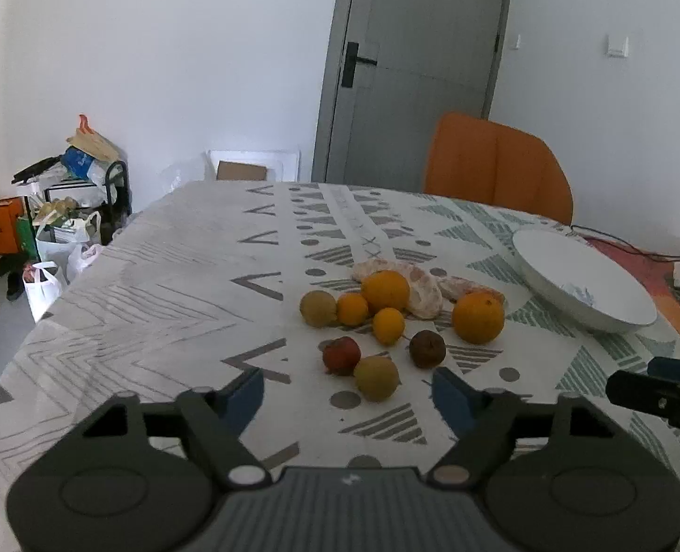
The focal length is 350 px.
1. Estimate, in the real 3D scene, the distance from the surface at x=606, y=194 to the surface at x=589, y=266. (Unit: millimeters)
841 mm
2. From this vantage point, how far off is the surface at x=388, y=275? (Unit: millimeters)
272 mm
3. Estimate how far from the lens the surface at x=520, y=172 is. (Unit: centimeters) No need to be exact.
85 cm
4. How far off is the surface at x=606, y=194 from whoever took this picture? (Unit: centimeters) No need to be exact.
93 cm
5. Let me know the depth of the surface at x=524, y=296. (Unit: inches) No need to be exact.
13 in
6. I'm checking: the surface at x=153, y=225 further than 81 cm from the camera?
no
